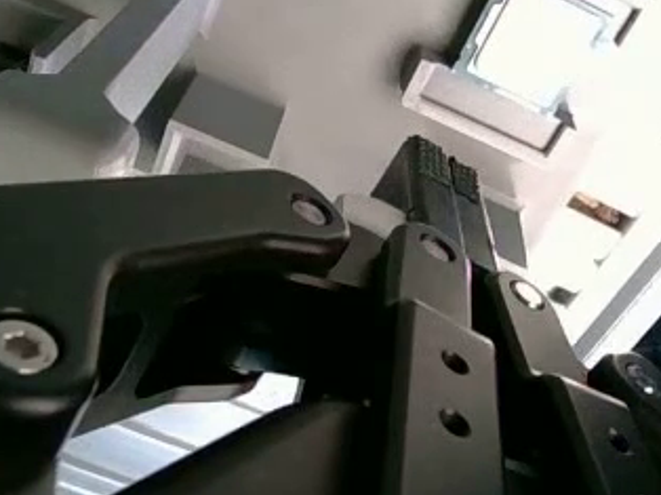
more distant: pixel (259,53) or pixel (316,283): Pixel (259,53).
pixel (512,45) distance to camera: 265 mm.
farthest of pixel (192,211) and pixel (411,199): Pixel (411,199).
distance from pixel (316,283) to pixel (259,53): 191 mm.
